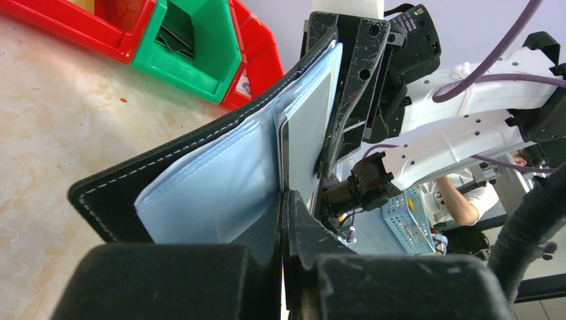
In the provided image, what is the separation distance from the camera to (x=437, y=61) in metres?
0.300

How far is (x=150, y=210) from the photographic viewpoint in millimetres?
89

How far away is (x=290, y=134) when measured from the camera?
0.429ft

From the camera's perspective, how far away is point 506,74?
33.5cm

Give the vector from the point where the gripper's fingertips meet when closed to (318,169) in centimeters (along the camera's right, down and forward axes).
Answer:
(1.9, -1.4, 3.3)

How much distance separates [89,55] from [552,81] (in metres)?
0.502

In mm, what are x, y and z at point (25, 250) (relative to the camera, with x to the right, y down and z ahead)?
(-173, 60, 188)

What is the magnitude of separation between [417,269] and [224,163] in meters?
0.084

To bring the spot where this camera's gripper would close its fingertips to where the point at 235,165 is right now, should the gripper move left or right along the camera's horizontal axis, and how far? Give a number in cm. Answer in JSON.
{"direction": "left", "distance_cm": 2.0}

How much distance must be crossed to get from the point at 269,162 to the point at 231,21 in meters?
0.337

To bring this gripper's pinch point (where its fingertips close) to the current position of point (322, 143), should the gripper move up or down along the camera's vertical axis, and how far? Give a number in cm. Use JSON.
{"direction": "up", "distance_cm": 3.0}

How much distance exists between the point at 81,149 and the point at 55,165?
0.082ft

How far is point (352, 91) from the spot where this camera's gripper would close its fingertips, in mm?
93

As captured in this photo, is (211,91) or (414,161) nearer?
(211,91)

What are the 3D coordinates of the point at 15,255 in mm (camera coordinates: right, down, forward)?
(-175, 61, 184)

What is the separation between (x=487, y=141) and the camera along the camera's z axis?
16.50 inches

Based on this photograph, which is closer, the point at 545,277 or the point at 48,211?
the point at 48,211

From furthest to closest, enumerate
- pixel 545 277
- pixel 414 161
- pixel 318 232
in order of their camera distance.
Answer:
pixel 545 277 → pixel 414 161 → pixel 318 232

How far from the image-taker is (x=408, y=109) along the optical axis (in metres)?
0.344

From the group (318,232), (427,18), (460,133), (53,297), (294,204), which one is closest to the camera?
(318,232)

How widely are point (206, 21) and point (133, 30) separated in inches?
6.69

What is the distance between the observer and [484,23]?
63.6 cm

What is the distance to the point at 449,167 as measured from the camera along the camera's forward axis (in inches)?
18.48

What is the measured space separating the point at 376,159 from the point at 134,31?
0.415m

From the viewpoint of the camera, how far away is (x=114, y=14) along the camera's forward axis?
0.307 meters

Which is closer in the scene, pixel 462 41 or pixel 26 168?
pixel 26 168

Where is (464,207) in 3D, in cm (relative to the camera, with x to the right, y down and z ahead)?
(81.2, 21.6, 131.1)
